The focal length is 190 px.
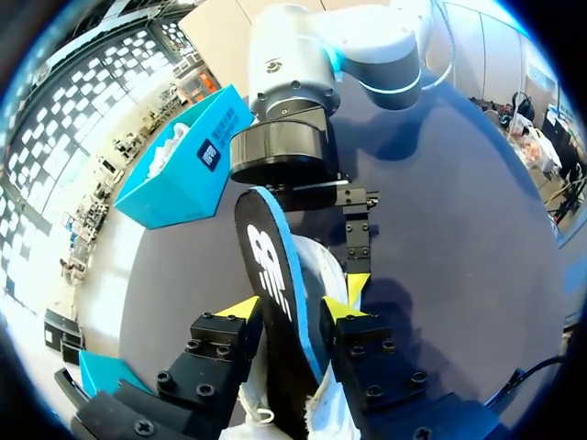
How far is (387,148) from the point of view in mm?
282

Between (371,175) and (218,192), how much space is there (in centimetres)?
28.9

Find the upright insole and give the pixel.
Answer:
[273,266]

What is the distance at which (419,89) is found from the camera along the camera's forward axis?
172 millimetres

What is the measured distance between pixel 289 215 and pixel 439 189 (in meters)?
0.229

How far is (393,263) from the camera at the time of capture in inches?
7.81

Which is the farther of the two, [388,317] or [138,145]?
[138,145]

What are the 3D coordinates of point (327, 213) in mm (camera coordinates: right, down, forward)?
(50, -16, 265)

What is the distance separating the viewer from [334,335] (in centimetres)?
8.1

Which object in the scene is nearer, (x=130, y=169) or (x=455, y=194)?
(x=455, y=194)

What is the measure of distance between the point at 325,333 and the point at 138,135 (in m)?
7.931

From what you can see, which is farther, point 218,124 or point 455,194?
point 218,124

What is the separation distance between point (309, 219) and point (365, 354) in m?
0.219

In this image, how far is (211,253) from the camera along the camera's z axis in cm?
31.3

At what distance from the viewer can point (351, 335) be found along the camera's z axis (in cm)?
7.0

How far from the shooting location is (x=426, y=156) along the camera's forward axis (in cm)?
24.4

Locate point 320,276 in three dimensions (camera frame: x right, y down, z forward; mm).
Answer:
(21, 37, 135)

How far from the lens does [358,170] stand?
282mm
